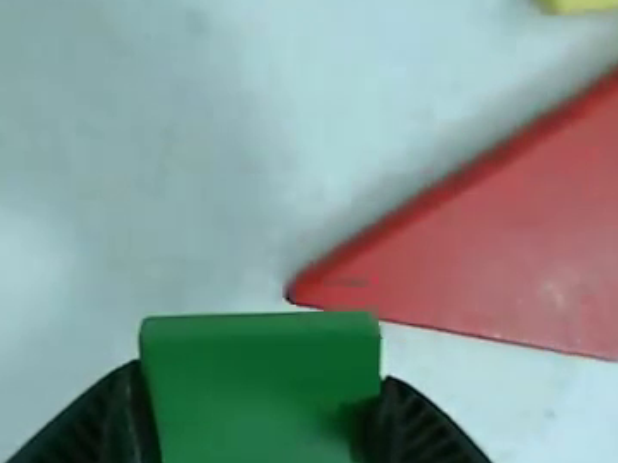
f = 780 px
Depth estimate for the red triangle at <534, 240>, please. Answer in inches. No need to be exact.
Around 6 in.
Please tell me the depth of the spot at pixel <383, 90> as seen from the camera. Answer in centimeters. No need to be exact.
Somewhere near 14 cm.
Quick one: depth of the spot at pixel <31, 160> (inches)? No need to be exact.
6 in or so.
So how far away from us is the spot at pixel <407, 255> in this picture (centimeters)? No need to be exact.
It's roughly 15 cm from the lens.
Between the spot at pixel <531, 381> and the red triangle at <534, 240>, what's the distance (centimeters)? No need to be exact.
They're about 3 cm apart.
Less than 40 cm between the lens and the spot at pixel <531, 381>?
yes
